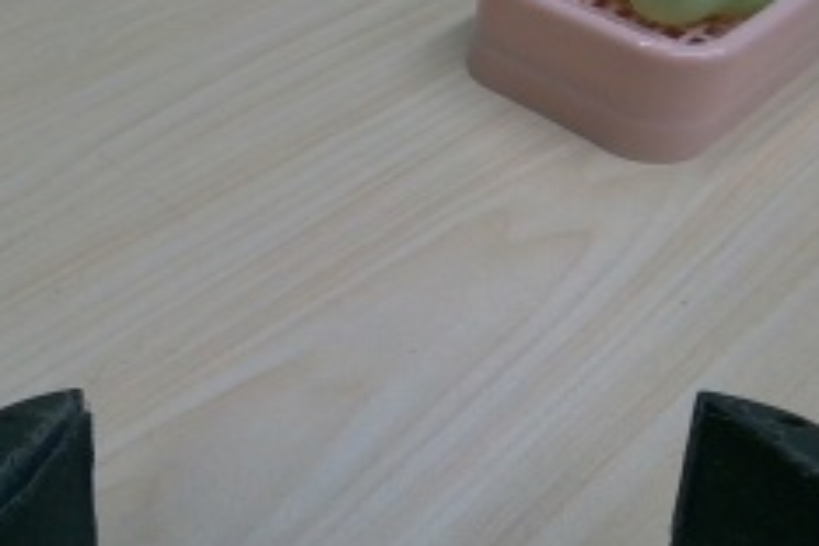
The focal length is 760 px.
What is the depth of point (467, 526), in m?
0.16
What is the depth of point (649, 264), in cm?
20.2
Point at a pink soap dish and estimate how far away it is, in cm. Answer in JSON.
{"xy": [649, 85], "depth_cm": 21.2}
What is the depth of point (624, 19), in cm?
21.9
